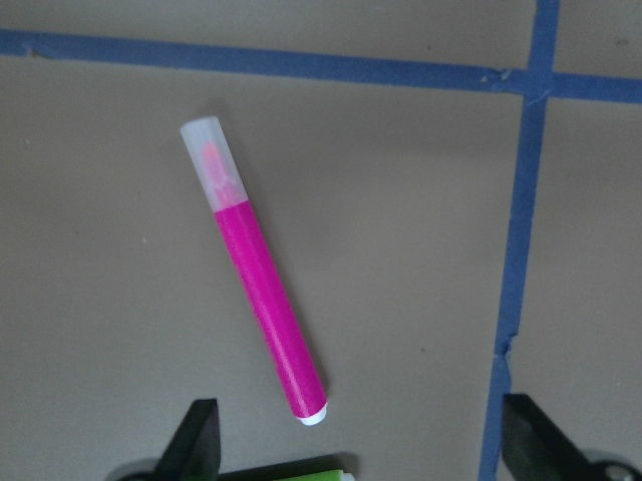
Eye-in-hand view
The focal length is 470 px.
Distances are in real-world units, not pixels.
Straight-line distance, point (197, 117) to point (280, 274)?
Around 7.3 cm.
Which is further off, point (218, 320) or point (565, 463)?
Point (218, 320).
Please tell me the depth of point (91, 256) as seen from the camera.
Around 19.7 cm.
quick q: point (278, 211) under 9 cm from the cam? Return a boolean.
False
the depth at point (280, 274)?
Around 19.9 cm.
In three-dimensional space, how far apart are point (218, 320) and point (402, 406)?
Around 9.0 cm.
Tell me how far into the scene point (197, 117) sits, measured from the camera.
Around 19.0 cm.
